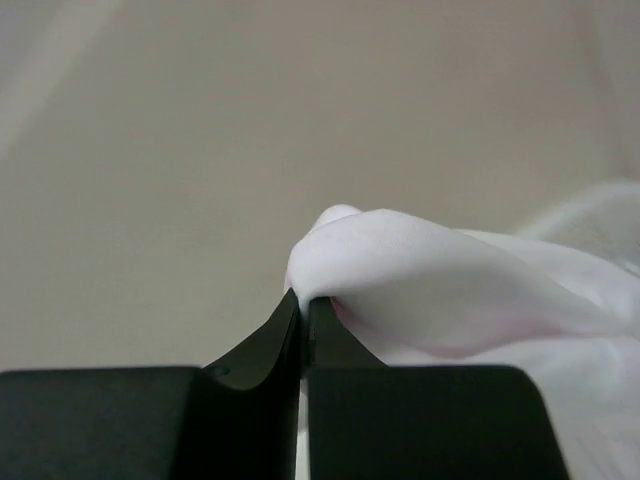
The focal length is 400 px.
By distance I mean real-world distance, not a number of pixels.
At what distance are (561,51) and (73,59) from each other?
35.9 centimetres

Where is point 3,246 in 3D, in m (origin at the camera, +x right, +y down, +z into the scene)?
(-0.277, 0.003, 0.338)

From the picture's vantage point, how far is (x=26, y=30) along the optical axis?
24.5 centimetres

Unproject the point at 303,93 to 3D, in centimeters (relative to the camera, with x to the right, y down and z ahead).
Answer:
(-1.4, -11.2, 29.3)

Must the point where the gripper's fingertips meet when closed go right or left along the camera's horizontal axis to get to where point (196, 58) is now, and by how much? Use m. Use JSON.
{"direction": "left", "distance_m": 0.080}

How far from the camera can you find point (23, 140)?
28.4 centimetres

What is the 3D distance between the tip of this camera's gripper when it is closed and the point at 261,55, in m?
0.20

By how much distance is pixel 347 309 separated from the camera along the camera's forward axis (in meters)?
0.14

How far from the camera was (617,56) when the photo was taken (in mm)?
315

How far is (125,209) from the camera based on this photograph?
0.33 meters

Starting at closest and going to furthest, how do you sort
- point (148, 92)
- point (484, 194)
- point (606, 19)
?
point (148, 92), point (606, 19), point (484, 194)

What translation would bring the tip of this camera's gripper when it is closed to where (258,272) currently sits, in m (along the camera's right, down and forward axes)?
(-0.061, 0.011, 0.261)

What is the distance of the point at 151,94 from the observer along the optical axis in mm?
275

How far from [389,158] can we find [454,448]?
333mm

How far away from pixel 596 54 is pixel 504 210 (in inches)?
6.41

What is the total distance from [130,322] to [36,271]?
106 mm

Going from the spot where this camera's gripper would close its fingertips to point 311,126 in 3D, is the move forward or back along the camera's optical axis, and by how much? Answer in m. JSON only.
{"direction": "forward", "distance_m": 0.163}

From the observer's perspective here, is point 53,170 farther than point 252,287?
No

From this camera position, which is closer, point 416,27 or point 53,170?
point 416,27

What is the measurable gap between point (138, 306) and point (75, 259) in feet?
0.27

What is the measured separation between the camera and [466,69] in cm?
30.4

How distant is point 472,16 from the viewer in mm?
278

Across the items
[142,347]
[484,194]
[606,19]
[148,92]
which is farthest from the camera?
[142,347]

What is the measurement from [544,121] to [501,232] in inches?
5.40

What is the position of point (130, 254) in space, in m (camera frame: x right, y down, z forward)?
(-0.178, 0.010, 0.365)

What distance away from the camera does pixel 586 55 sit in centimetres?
31.4
